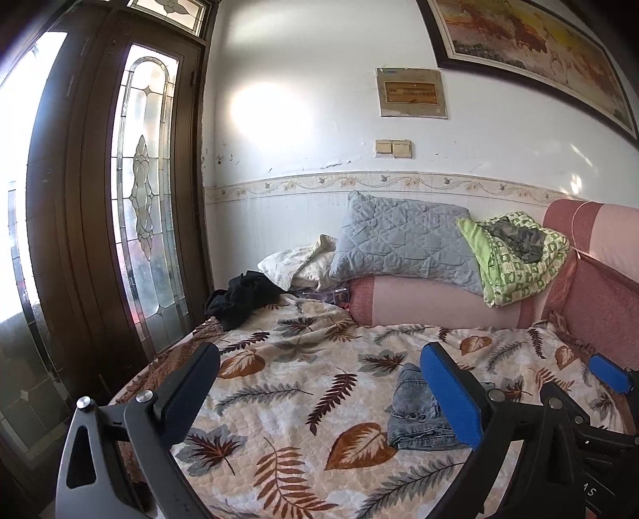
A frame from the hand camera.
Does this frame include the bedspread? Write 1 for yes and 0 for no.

1

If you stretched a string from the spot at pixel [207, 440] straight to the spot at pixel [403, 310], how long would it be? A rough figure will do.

My estimate is 761 millimeters.

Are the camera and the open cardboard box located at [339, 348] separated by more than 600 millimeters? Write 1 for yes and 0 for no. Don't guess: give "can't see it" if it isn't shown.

can't see it

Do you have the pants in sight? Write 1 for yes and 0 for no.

1

